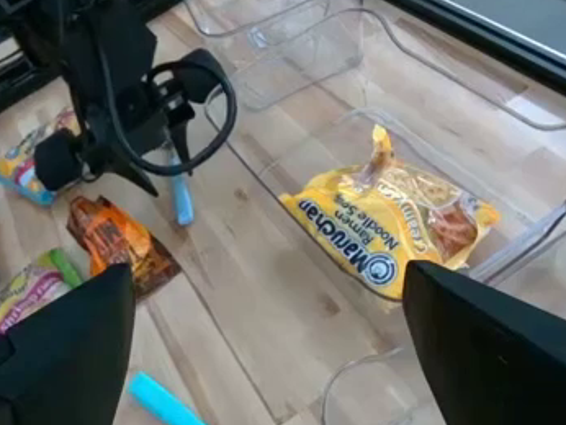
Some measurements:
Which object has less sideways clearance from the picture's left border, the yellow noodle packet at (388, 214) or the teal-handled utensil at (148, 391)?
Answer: the teal-handled utensil
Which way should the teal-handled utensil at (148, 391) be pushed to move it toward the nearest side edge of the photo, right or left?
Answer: left
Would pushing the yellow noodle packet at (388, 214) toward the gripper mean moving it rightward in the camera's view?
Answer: no
